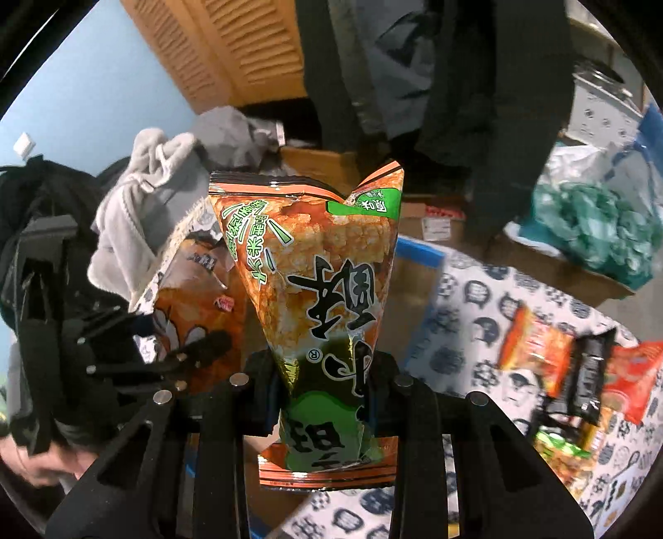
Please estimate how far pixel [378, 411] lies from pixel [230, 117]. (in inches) They're about 33.6 inches apart.
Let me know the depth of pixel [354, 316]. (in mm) Estimated at 74 millimeters.
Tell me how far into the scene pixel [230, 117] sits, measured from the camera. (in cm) 67.2 centimeters.
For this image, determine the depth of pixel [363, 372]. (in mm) Roughly 78 millimeters.
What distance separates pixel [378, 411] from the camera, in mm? Approximately 68 millimeters.
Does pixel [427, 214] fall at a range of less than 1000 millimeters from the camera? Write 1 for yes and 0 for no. 1
